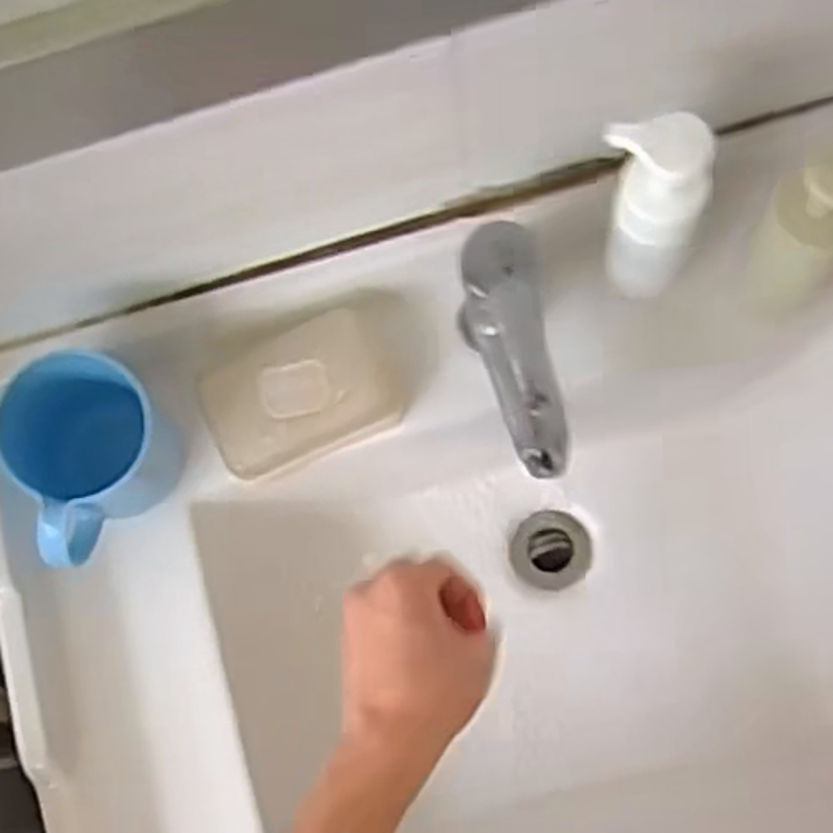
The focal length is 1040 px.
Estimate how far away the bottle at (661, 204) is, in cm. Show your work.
Edge pixels: (659, 115), (658, 294)
Physical span ~ 10.1 cm
Apparent span = sqrt((659 - 658)**2 + (294 - 115)**2) = 179 px
Distance from the camera = focal length * physical span / apparent span = 1040 * 10.1 / 179 = 58.7 cm
